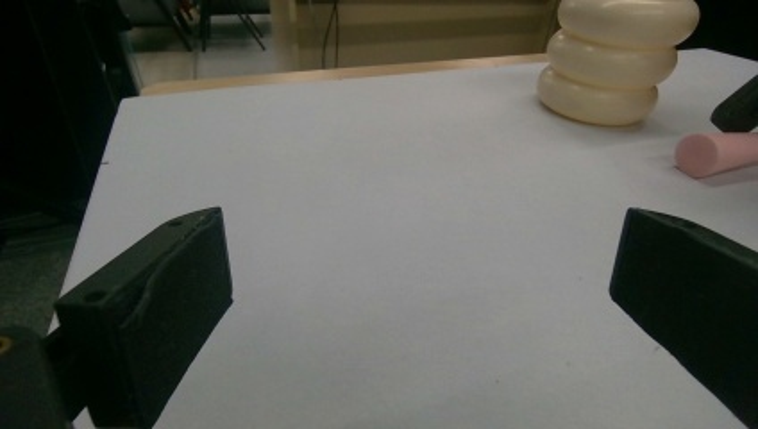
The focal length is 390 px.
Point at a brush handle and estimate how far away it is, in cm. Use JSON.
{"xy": [712, 154], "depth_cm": 26.5}
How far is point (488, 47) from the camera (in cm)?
166.7
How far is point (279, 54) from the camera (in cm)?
181.4
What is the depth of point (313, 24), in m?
1.418
